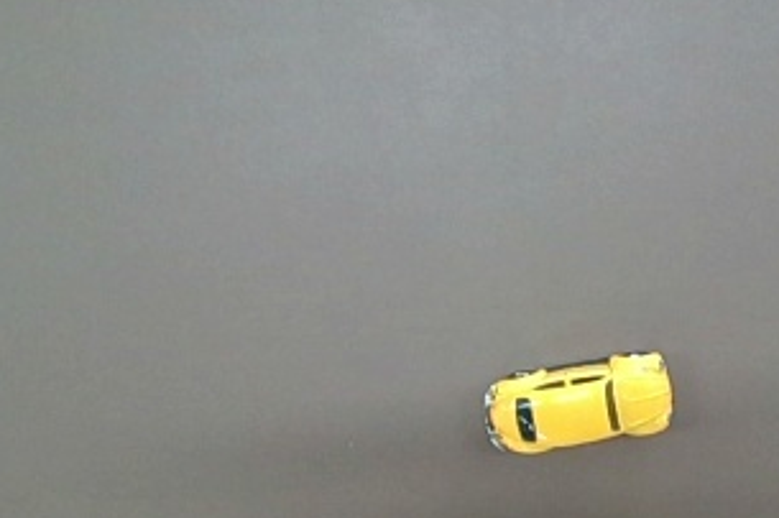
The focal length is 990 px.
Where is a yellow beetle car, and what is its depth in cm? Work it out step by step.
Pixel: (598, 399)
Endpoints: (487, 418), (669, 389)
Size in pixels = sqrt((669 - 487)^2 + (418 - 389)^2) = 184 px
Actual size: about 10.7 cm
Depth = focal length * actual size / size in pixels = 990 * 10.7 / 184 = 57.6 cm
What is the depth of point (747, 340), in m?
0.597
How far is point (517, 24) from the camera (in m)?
0.584
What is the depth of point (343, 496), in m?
0.596
